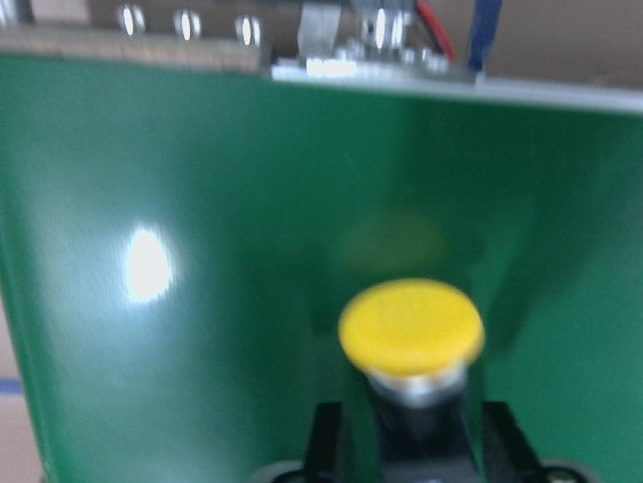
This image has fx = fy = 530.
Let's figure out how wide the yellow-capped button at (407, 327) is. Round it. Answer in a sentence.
The yellow-capped button at (407, 327) is approximately 4 cm in width.
